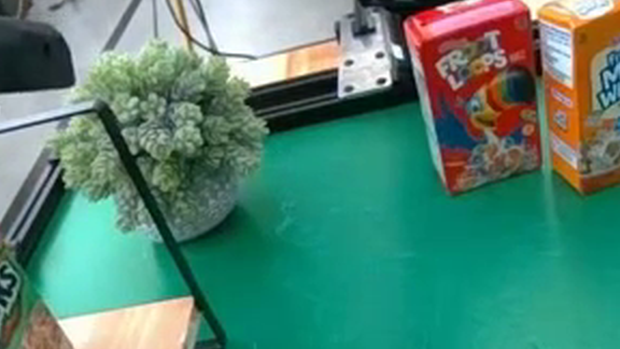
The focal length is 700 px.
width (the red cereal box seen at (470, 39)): 7.3 centimeters
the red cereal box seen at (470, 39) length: 12.4 centimeters
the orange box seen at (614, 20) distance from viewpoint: 39.7 centimeters
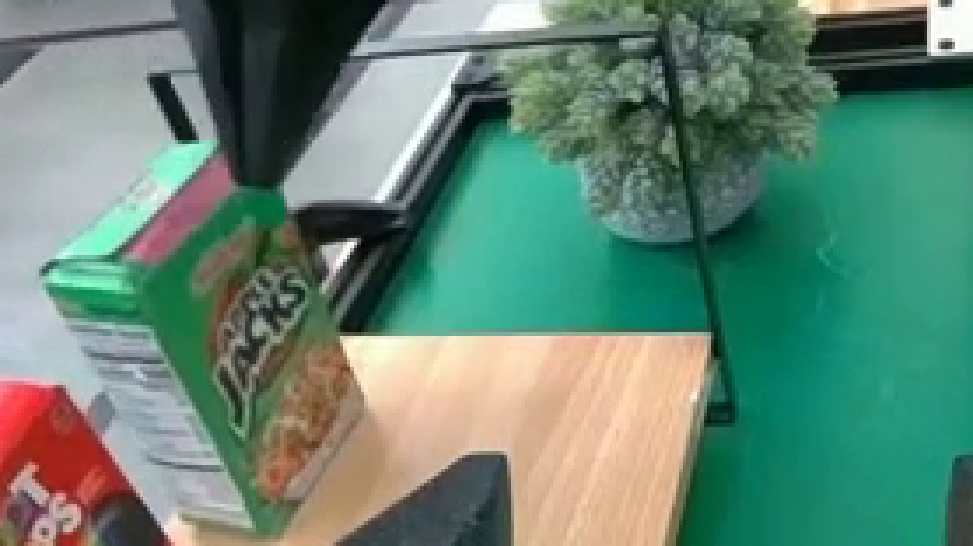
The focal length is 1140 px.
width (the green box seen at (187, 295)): 8.2 centimeters
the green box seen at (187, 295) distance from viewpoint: 35.7 centimeters
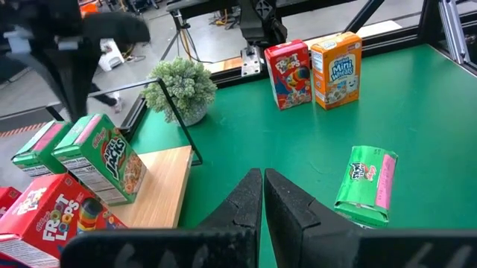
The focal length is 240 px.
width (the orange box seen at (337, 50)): 8.1 centimeters
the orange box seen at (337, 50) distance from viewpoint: 39.8 centimeters
